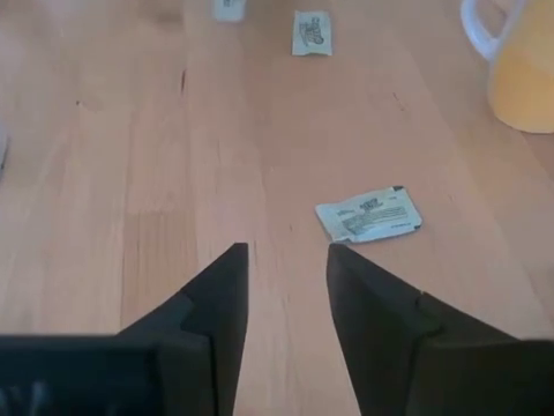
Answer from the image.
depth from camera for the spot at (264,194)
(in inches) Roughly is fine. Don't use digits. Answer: ten inches
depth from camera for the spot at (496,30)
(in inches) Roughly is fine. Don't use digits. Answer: thirteen inches
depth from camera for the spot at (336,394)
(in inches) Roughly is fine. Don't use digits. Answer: seven inches
